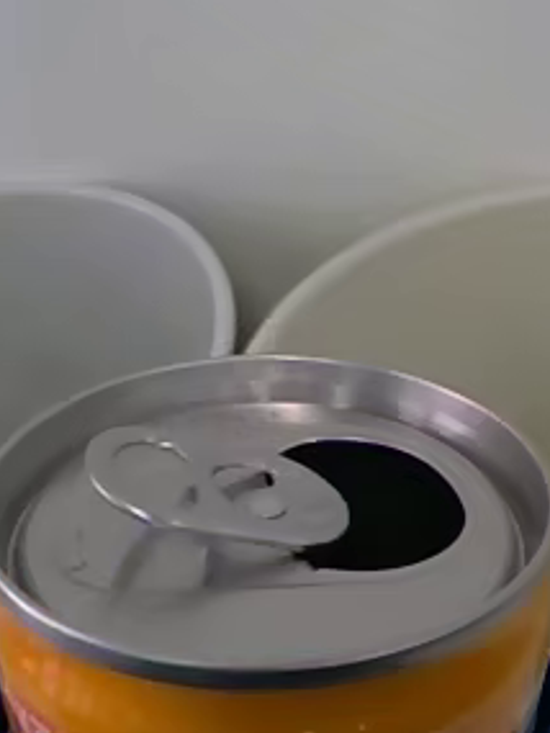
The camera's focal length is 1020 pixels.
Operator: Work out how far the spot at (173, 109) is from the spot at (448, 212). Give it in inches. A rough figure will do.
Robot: 4
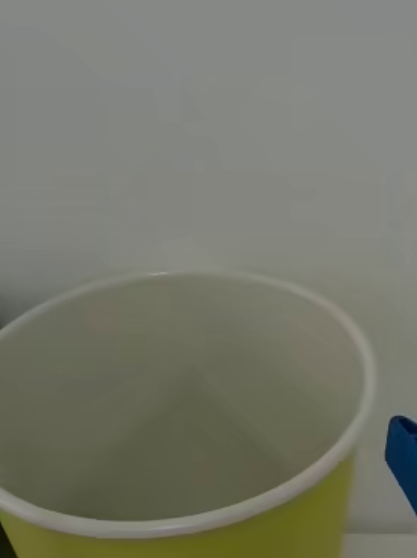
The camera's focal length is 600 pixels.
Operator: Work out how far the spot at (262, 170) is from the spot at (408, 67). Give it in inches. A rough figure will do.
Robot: 4
